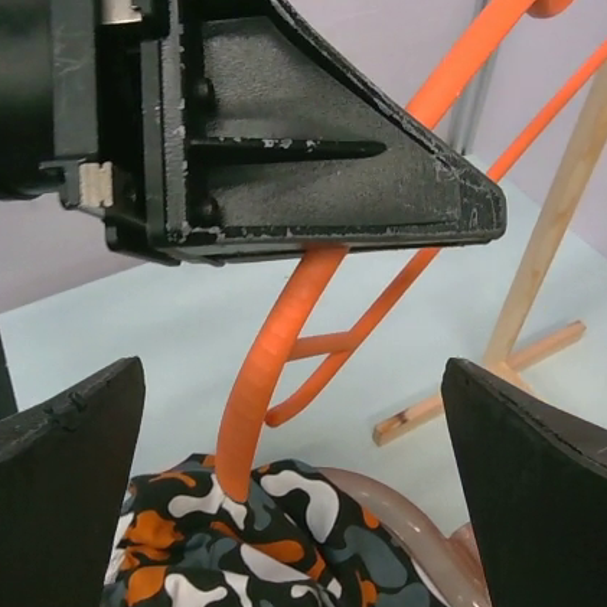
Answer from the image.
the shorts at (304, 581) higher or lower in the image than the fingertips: lower
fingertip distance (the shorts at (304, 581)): 19.1 cm
